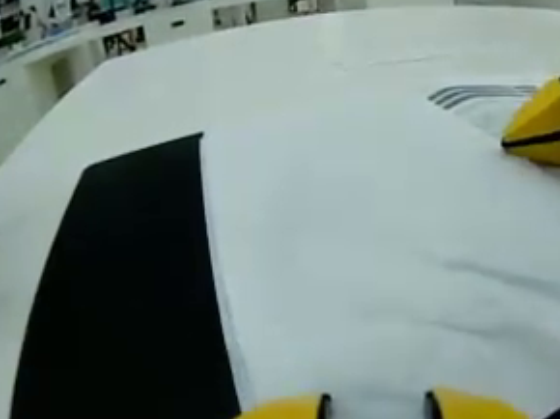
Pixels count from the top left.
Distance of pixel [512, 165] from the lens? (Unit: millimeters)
Depth: 211 millimeters.
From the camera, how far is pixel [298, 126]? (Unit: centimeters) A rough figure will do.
31 centimeters, roughly.
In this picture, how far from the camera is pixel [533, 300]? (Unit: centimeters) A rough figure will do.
The depth is 13 centimeters.
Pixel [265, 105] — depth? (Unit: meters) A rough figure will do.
That's 0.38 meters.
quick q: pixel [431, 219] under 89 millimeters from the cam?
no
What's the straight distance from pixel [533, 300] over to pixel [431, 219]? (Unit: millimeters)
~68 millimeters
